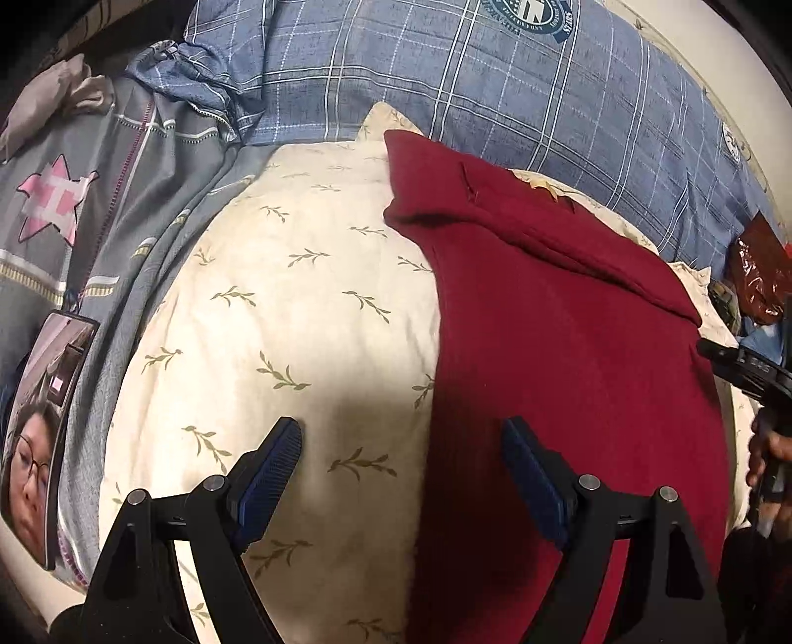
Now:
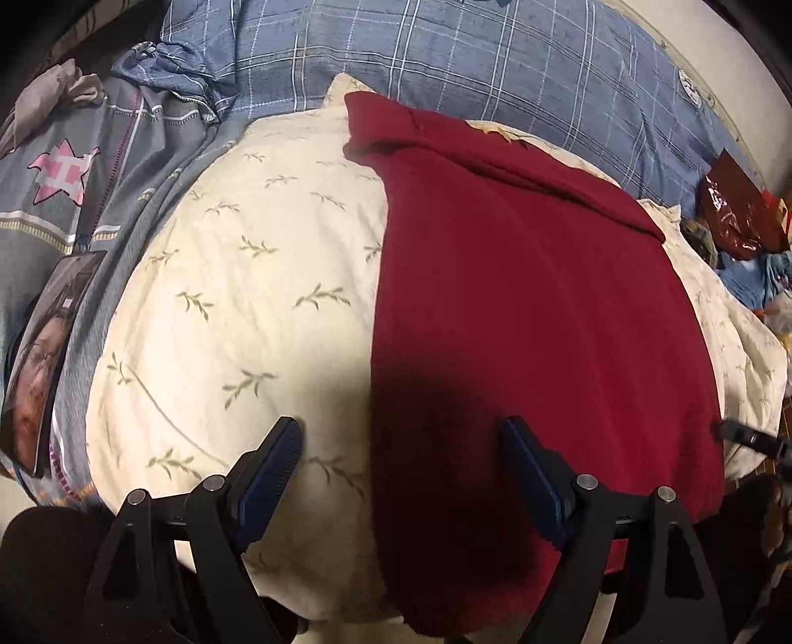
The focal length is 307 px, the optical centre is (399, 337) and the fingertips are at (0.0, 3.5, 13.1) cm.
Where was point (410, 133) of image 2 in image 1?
[464, 199]
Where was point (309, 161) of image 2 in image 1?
[341, 226]
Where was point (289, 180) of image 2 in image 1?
[317, 258]
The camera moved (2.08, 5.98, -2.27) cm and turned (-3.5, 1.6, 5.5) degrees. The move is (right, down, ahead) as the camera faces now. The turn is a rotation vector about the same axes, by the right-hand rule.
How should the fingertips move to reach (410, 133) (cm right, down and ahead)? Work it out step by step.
In image 1: (464, 199)
Lens distortion: too large to triangulate
Estimated depth ≈ 22.1 cm
Right of the camera ≈ 1.0 cm
Down from the camera ≈ -17.6 cm
From the fingertips = (right, down, depth) - fingertips = (1.0, -17.6, 22.1) - (0.0, 3.5, 13.1) = (1.0, -21.1, 9.0) cm
Between the fingers? no
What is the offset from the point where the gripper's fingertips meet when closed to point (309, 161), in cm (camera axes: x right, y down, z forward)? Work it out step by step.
In image 1: (341, 226)
Lens distortion: too large to triangulate
Estimated depth ≈ 21.0 cm
Right of the camera ≈ -7.2 cm
Down from the camera ≈ -14.2 cm
From the fingertips = (right, down, depth) - fingertips = (-7.2, -14.2, 21.0) - (0.0, 3.5, 13.1) = (-7.2, -17.7, 7.9) cm
Between the fingers? no
